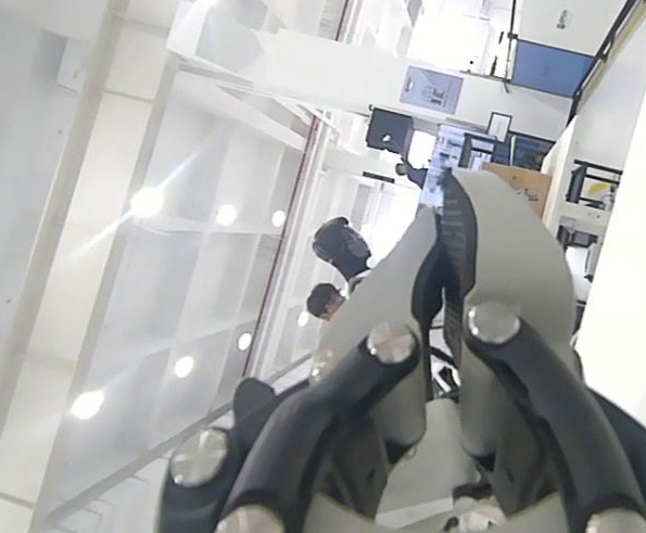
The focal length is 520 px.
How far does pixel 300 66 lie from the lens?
14.245ft

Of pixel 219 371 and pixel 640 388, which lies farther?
pixel 219 371

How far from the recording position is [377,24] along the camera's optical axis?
17.564ft

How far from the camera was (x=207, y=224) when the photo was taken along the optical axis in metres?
4.67

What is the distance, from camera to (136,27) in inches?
133.48

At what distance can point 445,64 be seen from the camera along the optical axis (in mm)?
5184

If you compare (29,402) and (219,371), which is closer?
(29,402)

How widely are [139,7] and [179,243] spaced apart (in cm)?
183.8

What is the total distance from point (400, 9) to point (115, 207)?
382.8 cm

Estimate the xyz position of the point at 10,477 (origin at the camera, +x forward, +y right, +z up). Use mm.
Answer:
(3790, -1836, -1272)

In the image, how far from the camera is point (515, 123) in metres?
4.69

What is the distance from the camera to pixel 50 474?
379.0cm

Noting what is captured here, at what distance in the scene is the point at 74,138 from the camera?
344.0cm

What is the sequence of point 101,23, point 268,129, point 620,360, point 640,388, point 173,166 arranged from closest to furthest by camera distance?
point 640,388
point 620,360
point 101,23
point 173,166
point 268,129

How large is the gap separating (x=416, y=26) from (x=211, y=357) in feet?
13.64

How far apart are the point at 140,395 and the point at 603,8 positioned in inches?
190.41

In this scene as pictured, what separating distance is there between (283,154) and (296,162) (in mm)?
349

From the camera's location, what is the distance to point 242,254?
518.3 cm

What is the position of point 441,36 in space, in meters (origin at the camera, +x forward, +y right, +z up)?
(5.141, 1.359, 2.601)

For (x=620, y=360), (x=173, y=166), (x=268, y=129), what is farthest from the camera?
(x=268, y=129)

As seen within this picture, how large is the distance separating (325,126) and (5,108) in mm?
3056

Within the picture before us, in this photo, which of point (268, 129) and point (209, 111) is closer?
point (209, 111)

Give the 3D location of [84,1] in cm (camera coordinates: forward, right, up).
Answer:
(339.9, -143.7, 169.4)
